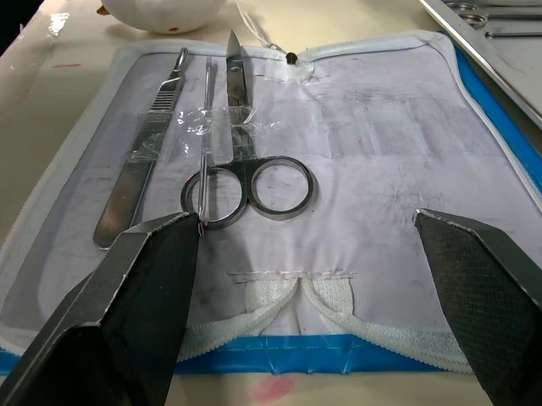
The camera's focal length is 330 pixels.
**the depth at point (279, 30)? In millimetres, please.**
202 millimetres

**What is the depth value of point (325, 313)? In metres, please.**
0.083 metres

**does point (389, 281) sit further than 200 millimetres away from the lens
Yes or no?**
no

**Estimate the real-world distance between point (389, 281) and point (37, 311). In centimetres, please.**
9.3 centimetres

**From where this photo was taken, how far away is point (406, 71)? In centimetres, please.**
15.5 centimetres

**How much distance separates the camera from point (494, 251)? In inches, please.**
2.6 inches

